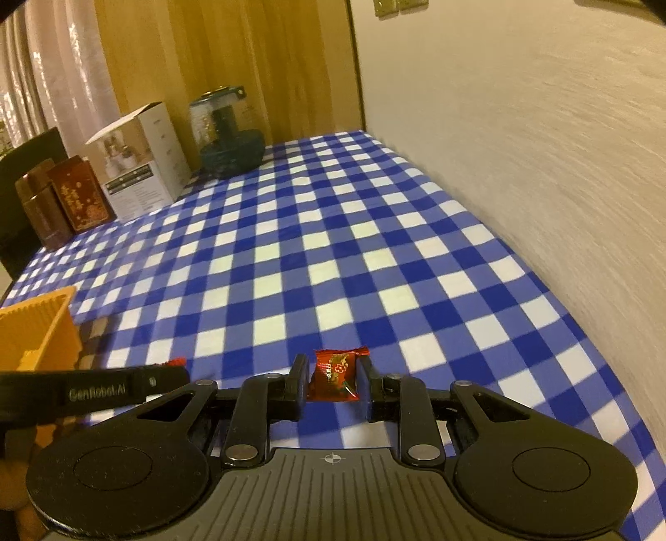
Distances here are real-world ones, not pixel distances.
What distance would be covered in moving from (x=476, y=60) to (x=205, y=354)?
37.7 cm

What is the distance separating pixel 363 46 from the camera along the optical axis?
47.1cm

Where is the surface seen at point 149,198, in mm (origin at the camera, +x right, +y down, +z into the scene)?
(-332, -164, 481)

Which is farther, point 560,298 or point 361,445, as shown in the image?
point 560,298

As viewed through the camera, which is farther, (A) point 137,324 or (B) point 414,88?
(B) point 414,88

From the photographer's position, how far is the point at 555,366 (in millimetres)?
179

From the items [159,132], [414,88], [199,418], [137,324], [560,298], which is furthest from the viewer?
[159,132]

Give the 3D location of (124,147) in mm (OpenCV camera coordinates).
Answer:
(-355, -240, 405)

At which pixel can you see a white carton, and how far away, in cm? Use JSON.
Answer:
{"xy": [137, 162], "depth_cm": 43.1}

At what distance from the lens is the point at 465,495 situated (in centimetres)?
4.3

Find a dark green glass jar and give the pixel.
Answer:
[227, 137]

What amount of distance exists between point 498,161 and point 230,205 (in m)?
0.367

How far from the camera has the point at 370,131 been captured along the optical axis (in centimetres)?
60.7

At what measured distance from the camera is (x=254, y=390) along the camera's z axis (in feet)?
0.275

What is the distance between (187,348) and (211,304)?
5.4 cm

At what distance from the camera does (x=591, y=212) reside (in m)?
0.165

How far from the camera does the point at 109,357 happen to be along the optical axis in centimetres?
25.3

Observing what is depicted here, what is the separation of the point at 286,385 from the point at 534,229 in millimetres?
260

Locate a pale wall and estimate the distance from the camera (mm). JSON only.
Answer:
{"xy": [521, 145], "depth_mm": 219}

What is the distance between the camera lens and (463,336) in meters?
0.217
